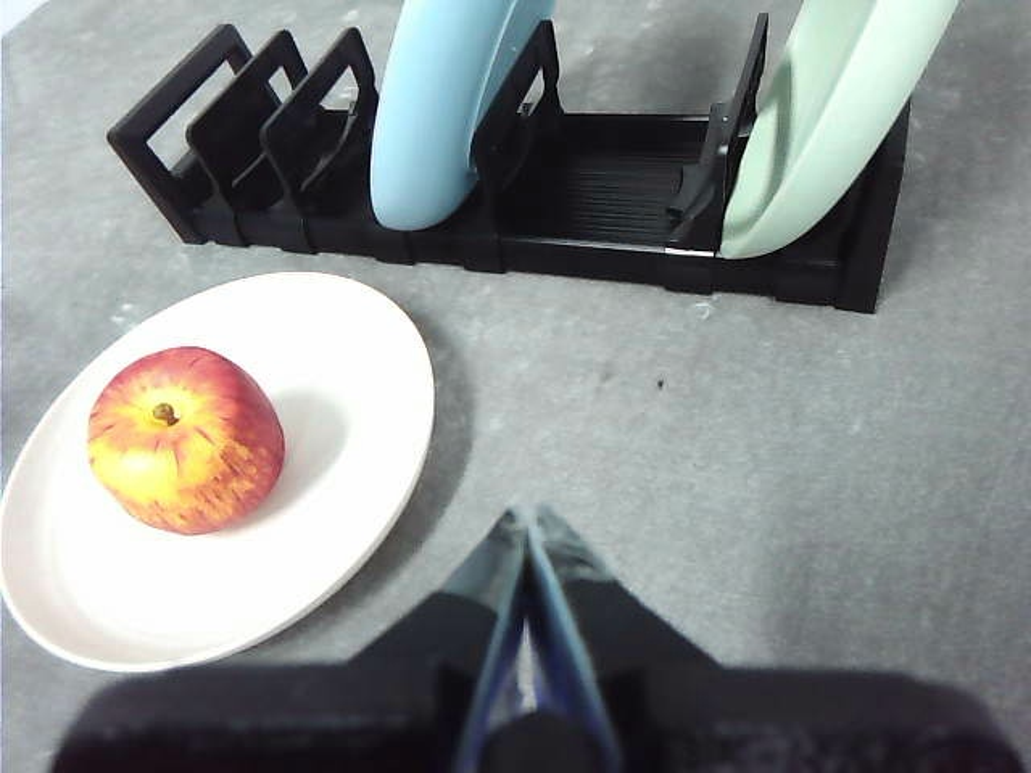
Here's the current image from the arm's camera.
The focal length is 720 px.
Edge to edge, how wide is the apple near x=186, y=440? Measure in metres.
Looks like 0.075 metres.
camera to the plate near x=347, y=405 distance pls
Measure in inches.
Looks like 13.6 inches.
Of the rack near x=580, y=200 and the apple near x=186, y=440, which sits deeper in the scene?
The more distant is the rack.
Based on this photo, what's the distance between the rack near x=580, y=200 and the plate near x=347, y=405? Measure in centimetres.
I'd say 16.7 centimetres.
